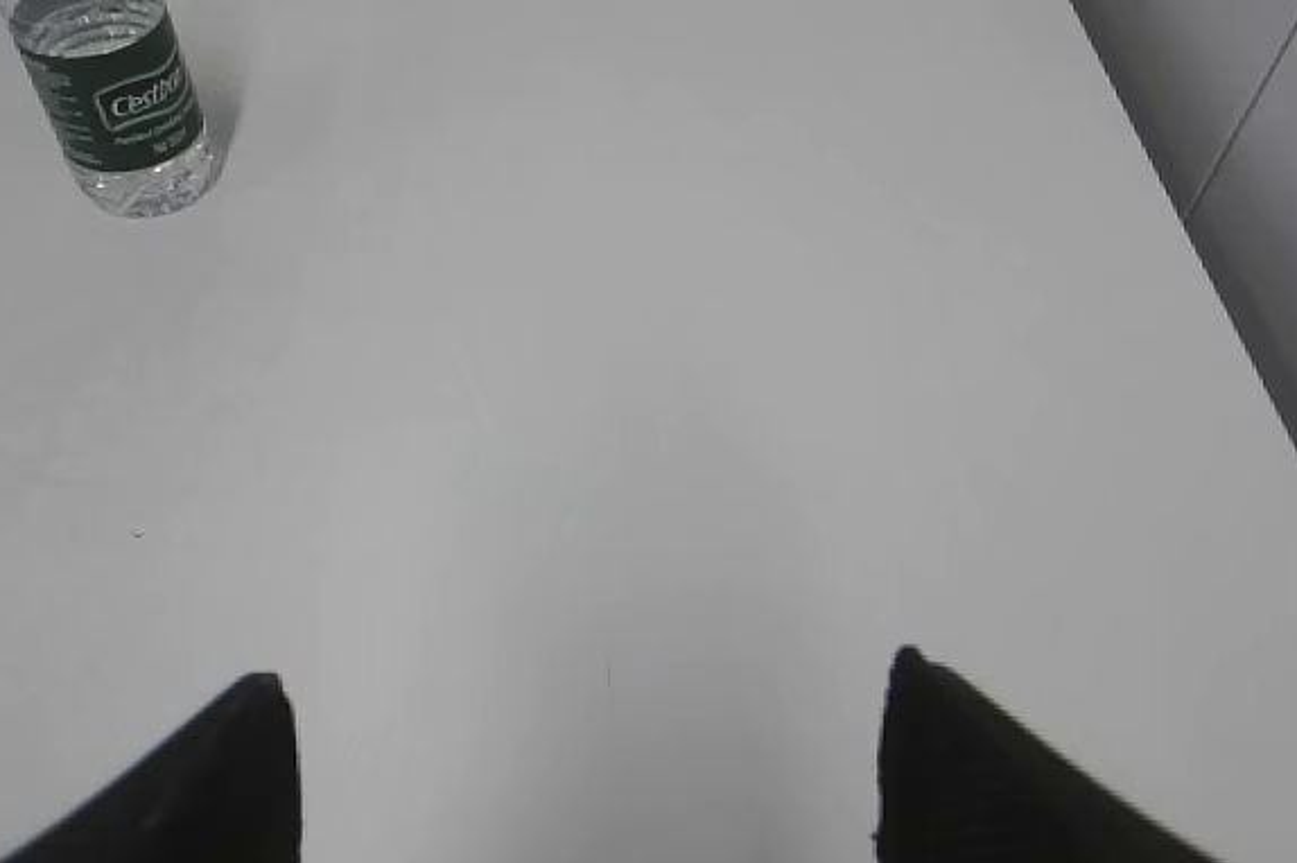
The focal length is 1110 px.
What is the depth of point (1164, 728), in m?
0.359
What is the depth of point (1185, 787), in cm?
34.8
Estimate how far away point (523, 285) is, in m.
0.463
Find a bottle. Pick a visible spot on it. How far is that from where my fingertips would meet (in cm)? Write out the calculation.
Where the fingertips would meet: pixel (590, 733), depth ≈ 12.1 cm
Bottle: pixel (102, 57), depth ≈ 43.6 cm
Ahead = object depth - fingertip depth = 43.6 - 12.1 = 31.5 cm
Right of the fingertips ≈ -19.3 cm
Down from the fingertips ≈ -19.8 cm
Straight-line distance = √(ahead² + right² + down²) = √(31.5² + (-19.3)² + (-19.8)²) = 41.9 cm
